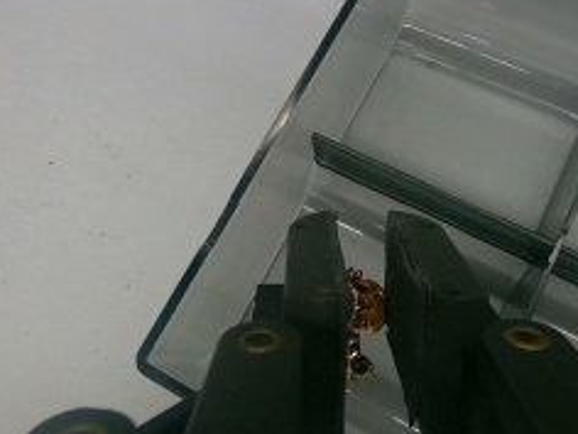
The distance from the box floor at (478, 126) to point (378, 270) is 5.1 cm.
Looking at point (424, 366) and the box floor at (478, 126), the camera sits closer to point (424, 366).
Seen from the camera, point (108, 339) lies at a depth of 14.6 cm.
